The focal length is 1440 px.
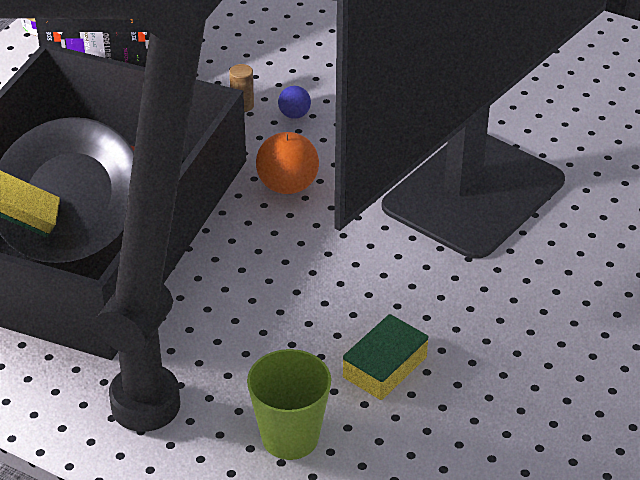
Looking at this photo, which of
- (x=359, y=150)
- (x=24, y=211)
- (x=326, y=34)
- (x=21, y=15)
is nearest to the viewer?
(x=21, y=15)

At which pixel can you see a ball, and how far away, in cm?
(294, 102), 201.5 cm

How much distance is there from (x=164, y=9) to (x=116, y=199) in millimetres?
630

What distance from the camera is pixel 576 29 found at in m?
1.95

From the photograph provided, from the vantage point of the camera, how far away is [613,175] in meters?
1.96

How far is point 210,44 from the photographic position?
7.162ft

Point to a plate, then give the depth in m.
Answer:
(79, 182), 1.830 m

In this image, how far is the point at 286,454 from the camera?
158.5cm

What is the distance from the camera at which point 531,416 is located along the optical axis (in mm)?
1640

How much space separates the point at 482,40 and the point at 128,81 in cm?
50.4

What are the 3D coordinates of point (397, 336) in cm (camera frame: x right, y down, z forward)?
(9.1, 11.3, 168.1)

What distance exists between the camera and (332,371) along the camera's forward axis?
5.548 feet

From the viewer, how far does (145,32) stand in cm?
203.7

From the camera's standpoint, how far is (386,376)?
163.6 centimetres

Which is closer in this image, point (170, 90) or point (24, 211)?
point (170, 90)

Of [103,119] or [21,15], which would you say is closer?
[21,15]

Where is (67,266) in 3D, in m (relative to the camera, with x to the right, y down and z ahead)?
(-0.319, 0.034, 1.818)

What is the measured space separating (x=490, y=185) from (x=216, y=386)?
0.49 metres

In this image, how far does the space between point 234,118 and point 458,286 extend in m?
0.37
